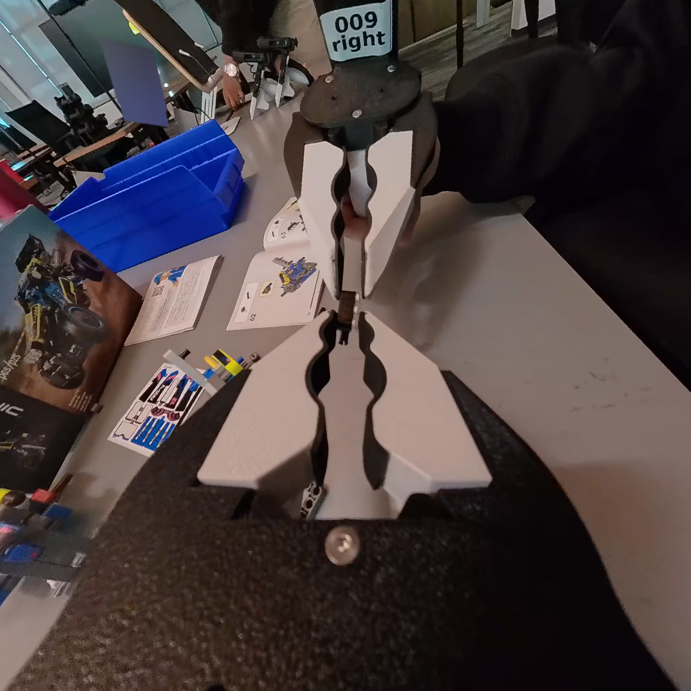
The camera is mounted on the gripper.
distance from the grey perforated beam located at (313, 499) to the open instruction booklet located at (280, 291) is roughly 21.1 centimetres
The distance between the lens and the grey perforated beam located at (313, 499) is 17.6 centimetres.
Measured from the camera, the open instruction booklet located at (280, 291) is 31.4 centimetres away.
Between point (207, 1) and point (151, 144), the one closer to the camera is point (207, 1).
